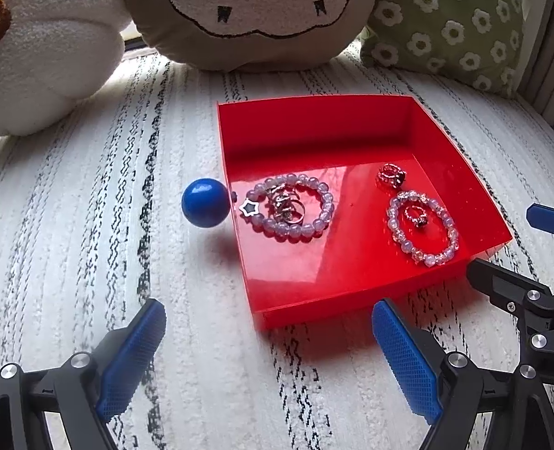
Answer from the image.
> Camera distance of the spot at pixel (451, 104)?
35.3 cm
> Let me know the depth of the spot at pixel (235, 284).
19.5 cm
> Find the distance between the spot at pixel (225, 286) and the camera.
19.4 cm
> How far is it from the spot at pixel (83, 125) over to the spot at pixel (235, 284)?
30.4 cm
> Of the spot at pixel (83, 125) and the spot at pixel (250, 423), which one is farther from the camera?
the spot at pixel (83, 125)
